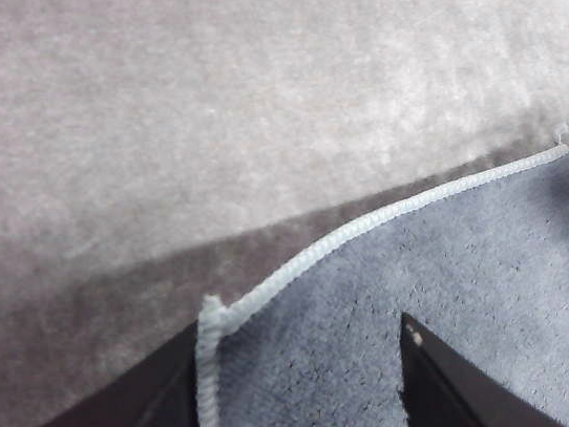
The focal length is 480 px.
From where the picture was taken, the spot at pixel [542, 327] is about 0.23 meters away.
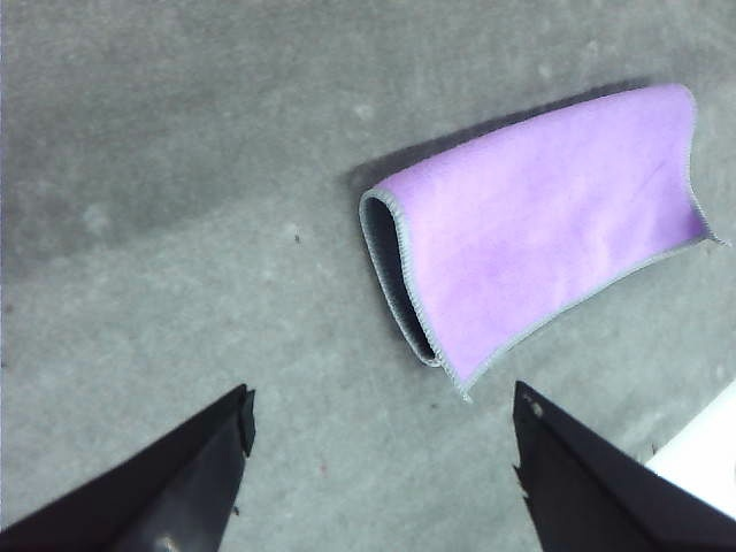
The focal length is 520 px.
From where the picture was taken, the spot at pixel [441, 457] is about 0.30 meters away.
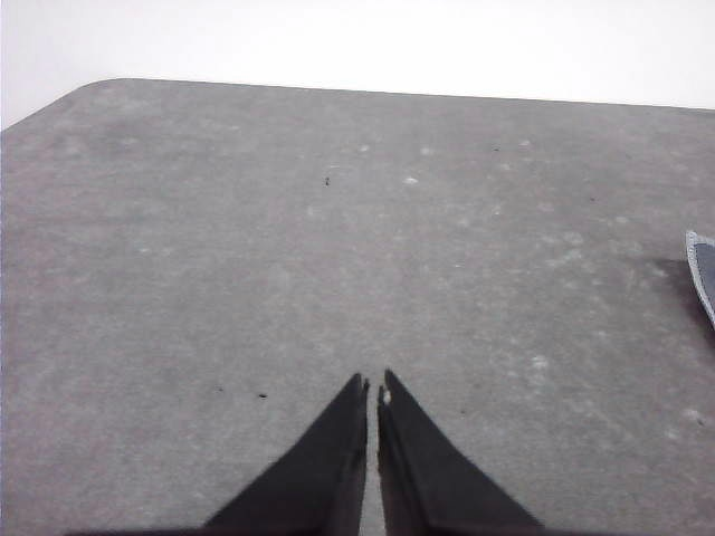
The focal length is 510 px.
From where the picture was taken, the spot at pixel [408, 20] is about 0.65 meters away.
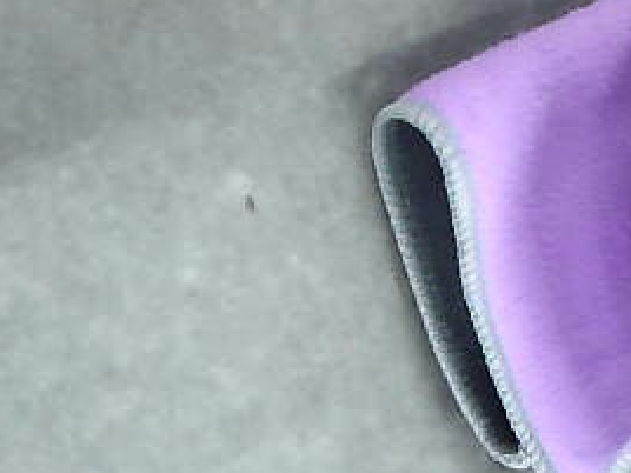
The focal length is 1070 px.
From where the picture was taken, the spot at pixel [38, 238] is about 0.23 meters away.
